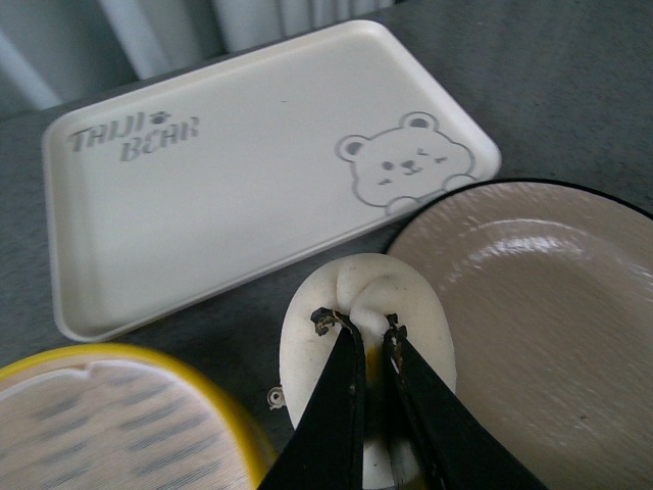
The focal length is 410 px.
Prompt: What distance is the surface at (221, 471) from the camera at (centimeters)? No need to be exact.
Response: about 22 centimeters

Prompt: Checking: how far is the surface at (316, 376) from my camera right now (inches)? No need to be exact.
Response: about 4 inches

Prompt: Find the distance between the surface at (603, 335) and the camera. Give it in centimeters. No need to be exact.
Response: about 25 centimeters

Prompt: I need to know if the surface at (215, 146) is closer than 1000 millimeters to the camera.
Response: yes

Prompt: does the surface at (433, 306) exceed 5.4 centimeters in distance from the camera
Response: yes

